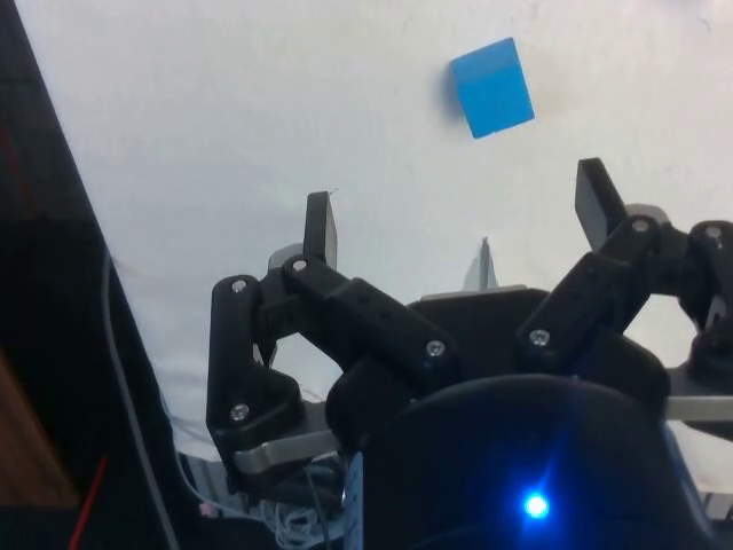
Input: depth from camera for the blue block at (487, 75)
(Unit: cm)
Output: Approximately 52.5 centimeters.
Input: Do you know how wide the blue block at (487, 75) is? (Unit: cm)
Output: Approximately 5.0 centimeters.
